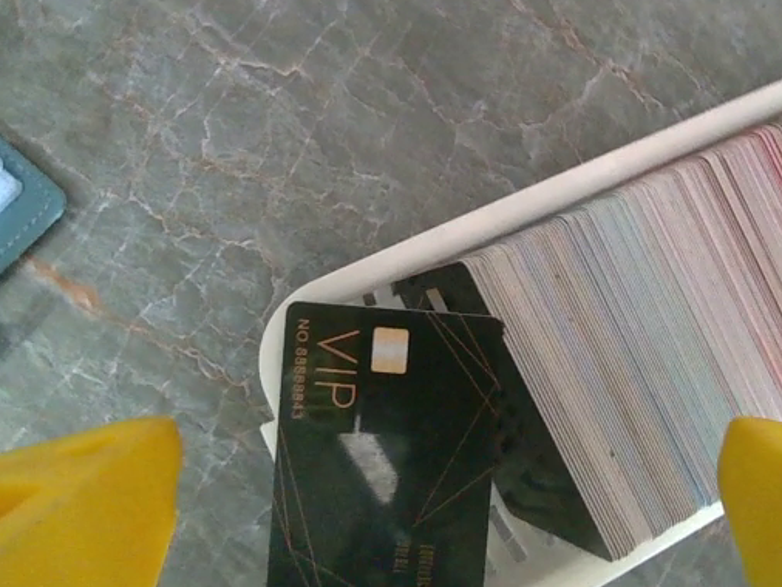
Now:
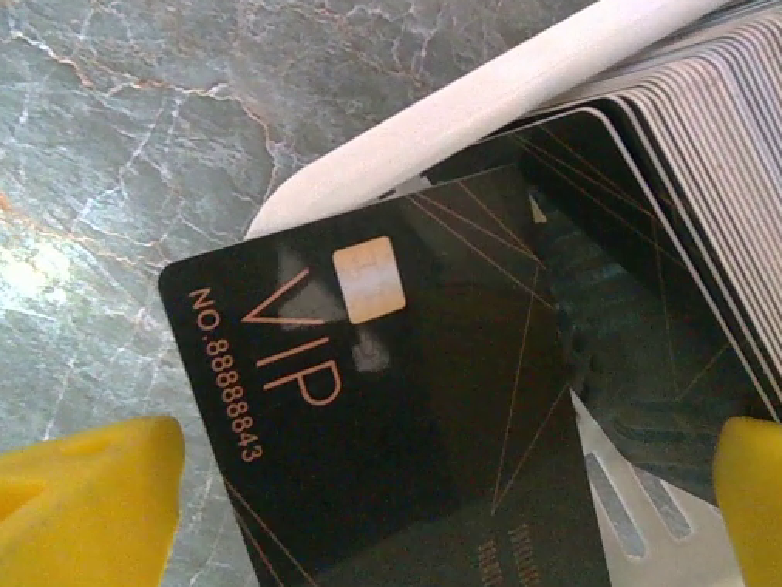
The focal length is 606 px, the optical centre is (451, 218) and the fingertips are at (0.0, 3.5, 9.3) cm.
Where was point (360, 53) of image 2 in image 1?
[338, 230]
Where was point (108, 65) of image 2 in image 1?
[184, 222]
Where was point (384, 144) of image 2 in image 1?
[355, 273]
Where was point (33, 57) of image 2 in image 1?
[138, 213]
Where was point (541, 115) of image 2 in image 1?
[434, 267]
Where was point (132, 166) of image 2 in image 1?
[183, 284]
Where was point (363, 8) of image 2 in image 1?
[343, 204]
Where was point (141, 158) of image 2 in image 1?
[190, 280]
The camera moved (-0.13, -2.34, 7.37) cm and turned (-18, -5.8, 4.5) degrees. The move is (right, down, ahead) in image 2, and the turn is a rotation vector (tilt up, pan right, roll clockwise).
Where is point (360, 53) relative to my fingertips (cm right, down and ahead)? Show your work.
In image 1: (338, 230)
Lens distortion: small
Without the rotation = (338, 230) rotated by (18, 5.8, -4.5) degrees = (391, 42)
Shift in x = 391 - 360 = 31 px
Pixels from centre = 391 - 451 = -60 px
Depth = (focal length * move right - pixels from centre * move ahead) / shift = (606 * (-0.13) - (-60) * 7.37) / 31 = (-78.78 - (-442.2)) / 31 = 363.42 / 31 = 11.7 cm
Right of the camera = (x - centre x) * depth / focal length = (360 - 451) * 11.7 / 606 = -1.8 cm
Down from the camera = (y - centre y) * depth / focal length = (53 - 218) * 11.7 / 606 = -3.2 cm
From the fingertips = (right, down, depth) - fingertips = (-1.8, -3.2, 11.7) - (0.0, 3.5, 9.3) = (-1.8, -6.7, 2.4) cm
Would the fingertips close on that exact spot? no
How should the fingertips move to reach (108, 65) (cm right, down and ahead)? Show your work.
In image 1: (184, 222)
Lens distortion: small
Without the rotation = (184, 222) rotated by (18, 5.8, -4.5) degrees = (239, 49)
Shift in x = 239 - 108 = 131 px
Pixels from centre = 239 - 451 = -212 px
Depth = (focal length * move right - pixels from centre * move ahead) / shift = (606 * (-0.13) - (-212) * 7.37) / 131 = (-78.78 - (-1562.44)) / 131 = 1483.66 / 131 = 11.3 cm
Right of the camera = (x - centre x) * depth / focal length = (108 - 451) * 11.3 / 606 = -6.4 cm
Down from the camera = (y - centre y) * depth / focal length = (65 - 218) * 11.3 / 606 = -2.9 cm
From the fingertips = (right, down, depth) - fingertips = (-6.4, -2.9, 11.3) - (0.0, 3.5, 9.3) = (-6.4, -6.4, 2.0) cm
Would the fingertips close on that exact spot? no
